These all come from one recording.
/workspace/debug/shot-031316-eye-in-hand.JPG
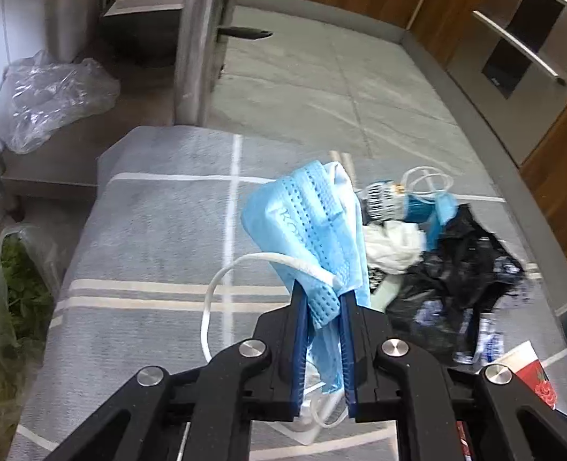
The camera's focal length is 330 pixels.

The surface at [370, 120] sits 0.898 m from the camera.
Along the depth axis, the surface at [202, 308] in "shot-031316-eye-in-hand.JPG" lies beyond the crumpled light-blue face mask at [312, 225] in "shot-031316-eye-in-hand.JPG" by 0.121 m.
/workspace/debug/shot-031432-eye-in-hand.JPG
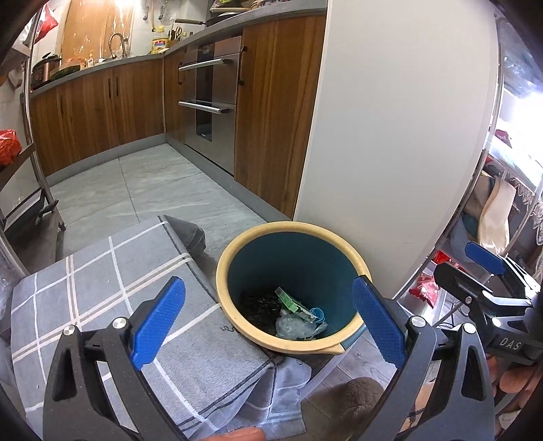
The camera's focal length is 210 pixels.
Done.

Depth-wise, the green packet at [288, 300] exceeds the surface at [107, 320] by 0.180 m.
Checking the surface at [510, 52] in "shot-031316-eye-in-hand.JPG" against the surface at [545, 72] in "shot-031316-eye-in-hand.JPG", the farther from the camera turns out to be the surface at [510, 52] in "shot-031316-eye-in-hand.JPG".
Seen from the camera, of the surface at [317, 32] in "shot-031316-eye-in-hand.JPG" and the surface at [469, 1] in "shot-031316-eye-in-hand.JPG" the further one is the surface at [317, 32] in "shot-031316-eye-in-hand.JPG".
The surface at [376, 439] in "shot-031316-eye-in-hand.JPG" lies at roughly 0.199 m from the camera.
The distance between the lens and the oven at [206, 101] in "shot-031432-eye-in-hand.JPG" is 0.837 m.
